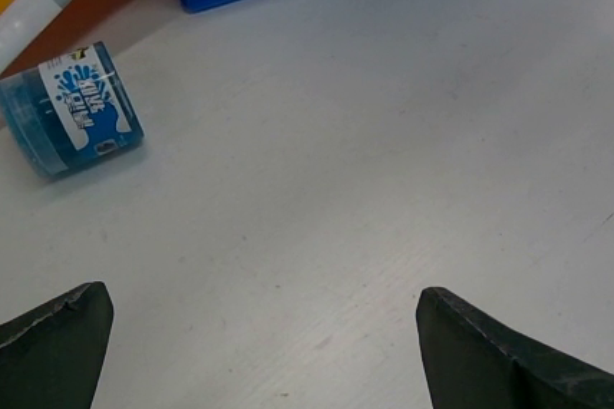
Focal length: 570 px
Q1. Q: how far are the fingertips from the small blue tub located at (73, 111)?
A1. 23.0 cm

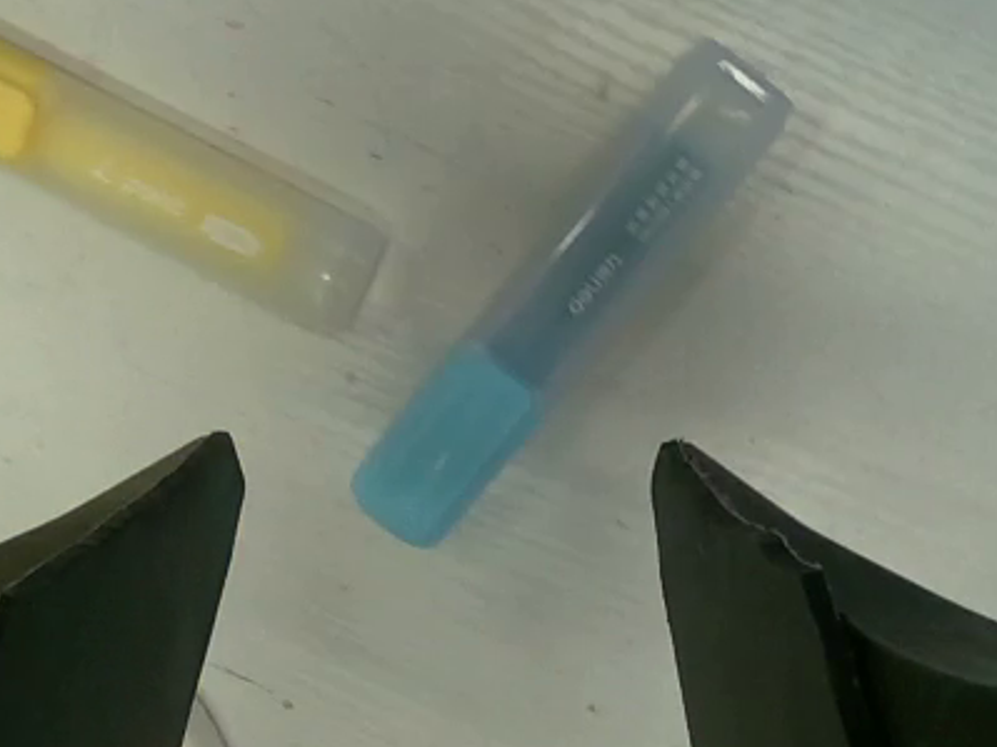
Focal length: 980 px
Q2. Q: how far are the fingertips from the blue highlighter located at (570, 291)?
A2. 5.5 cm

